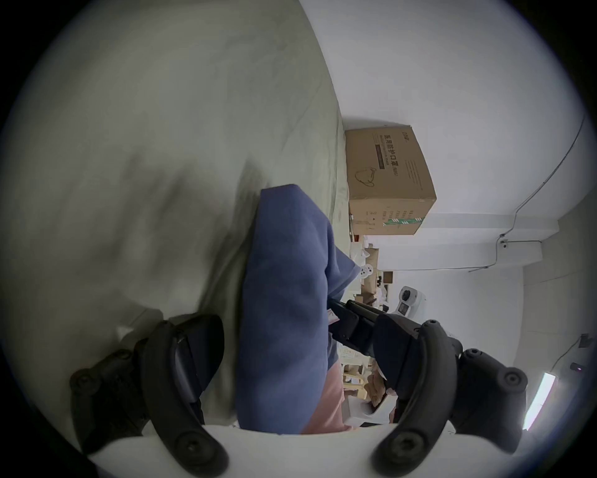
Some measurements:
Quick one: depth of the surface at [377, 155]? Roughly 92.2 cm.
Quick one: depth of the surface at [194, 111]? Roughly 6.9 cm.
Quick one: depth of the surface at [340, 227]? Roughly 54.0 cm.
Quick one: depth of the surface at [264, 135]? Roughly 13.9 cm.
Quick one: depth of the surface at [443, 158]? Roughly 105.7 cm.
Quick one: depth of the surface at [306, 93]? Roughly 25.4 cm.
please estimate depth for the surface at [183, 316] Roughly 7.0 cm.
